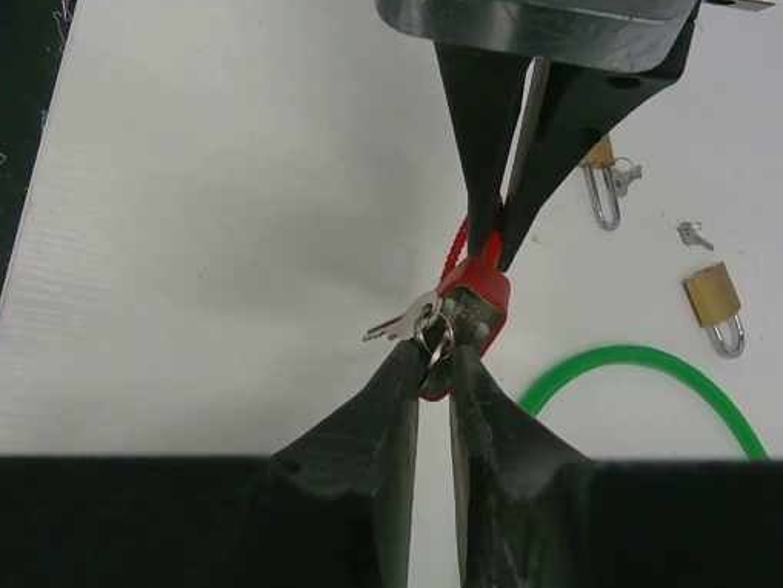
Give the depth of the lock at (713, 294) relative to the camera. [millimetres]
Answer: About 454 mm.
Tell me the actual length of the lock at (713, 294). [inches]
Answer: About 2.9 in.
